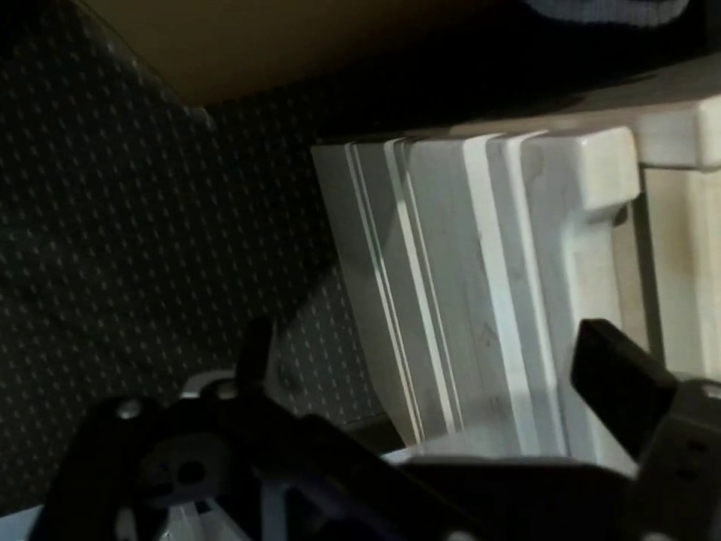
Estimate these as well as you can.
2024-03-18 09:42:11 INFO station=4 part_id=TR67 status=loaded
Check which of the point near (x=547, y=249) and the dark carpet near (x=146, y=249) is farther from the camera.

dark carpet

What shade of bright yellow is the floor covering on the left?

It isn't yellow; it's dark, nearly black

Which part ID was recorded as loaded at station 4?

The part ID recorded was TR67.

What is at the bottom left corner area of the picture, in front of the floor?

It is part of the black mechanical gripper.

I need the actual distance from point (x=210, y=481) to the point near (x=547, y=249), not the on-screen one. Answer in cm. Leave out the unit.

14.9

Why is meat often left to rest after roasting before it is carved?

Resting helps the meat hold on to its juices when it is cut.

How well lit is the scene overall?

Dim, with deep shadows

